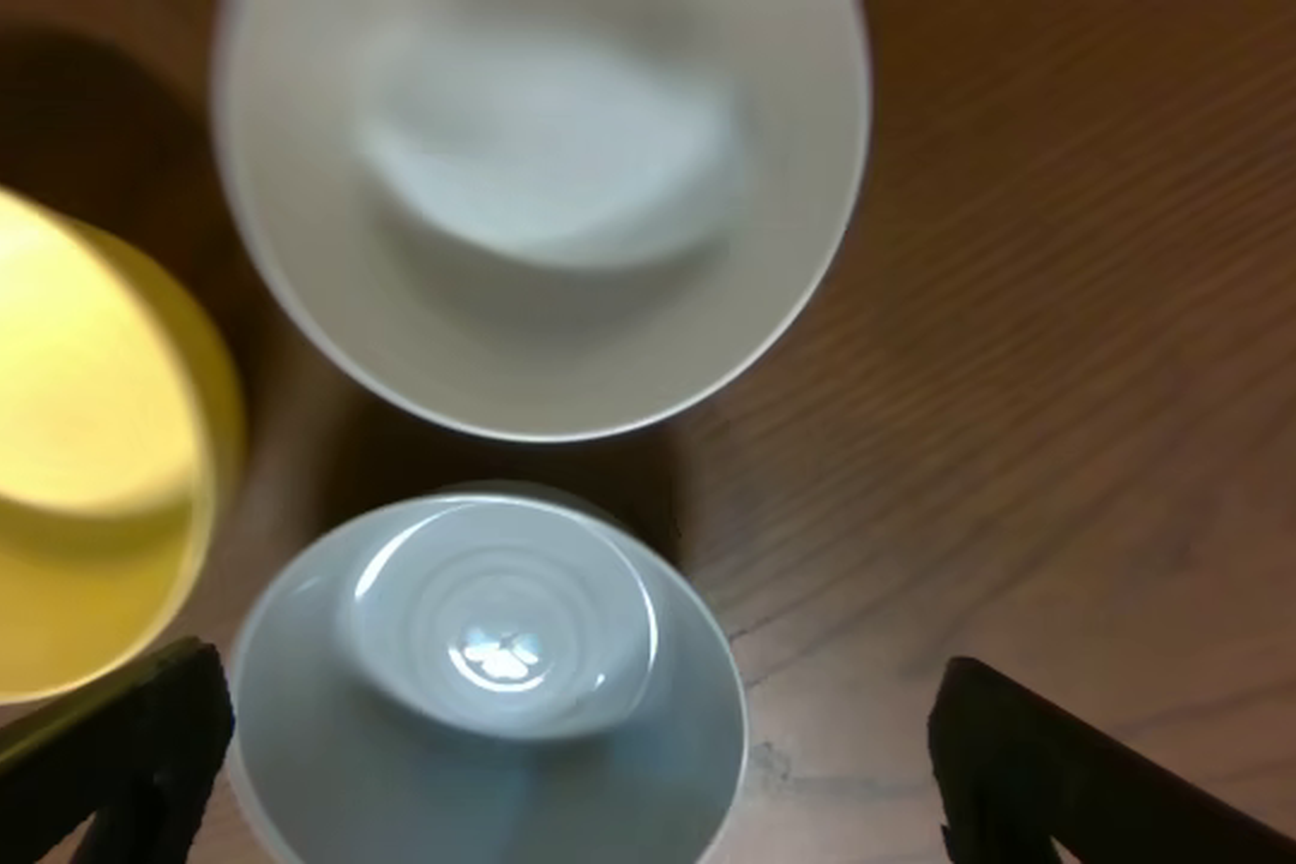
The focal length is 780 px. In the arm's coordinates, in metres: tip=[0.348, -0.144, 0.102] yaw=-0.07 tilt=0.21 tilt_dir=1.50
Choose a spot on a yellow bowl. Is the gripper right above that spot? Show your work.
Yellow bowl: pixel (25, 394)
Going straight down, the gripper lands at: (571, 466)
Gap right in the picture ≈ -0.144 m
Gap up in the picture ≈ 0.018 m
Picture right, in the arm's axes = (cos(yaw), sin(yaw)) = (cos(-0.07), sin(-0.07)) = (0.998, -0.070)
Picture up, in the arm's axes = (-sin(yaw), cos(yaw)) = (0.070, 0.998)
Move = gap right × picture right + gap up × picture up = -0.144 × (0.998, -0.070) + 0.018 × (0.070, 0.998) = (-0.142, 0.028) m
Goal = tip + move = (0.348, -0.144) + (-0.142, 0.028) = (0.206, -0.116) m
Distance to move = √((-0.142)² + 0.028²) = 0.145 m
Lined up (within 0.02 m)? 0.145 ≥ 0.02, so no
